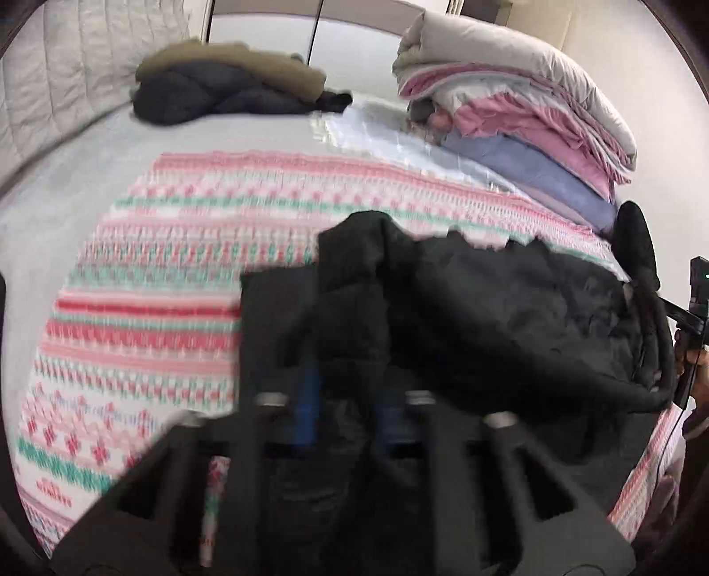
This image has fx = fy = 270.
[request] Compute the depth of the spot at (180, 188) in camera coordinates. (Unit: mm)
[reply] 323 mm
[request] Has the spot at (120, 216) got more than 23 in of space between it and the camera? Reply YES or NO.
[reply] NO
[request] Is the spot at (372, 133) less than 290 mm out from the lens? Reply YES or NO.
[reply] NO
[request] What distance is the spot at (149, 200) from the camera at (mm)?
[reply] 293 mm
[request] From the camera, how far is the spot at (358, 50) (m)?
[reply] 1.358 m
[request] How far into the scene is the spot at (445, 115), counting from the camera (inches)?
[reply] 20.9 in
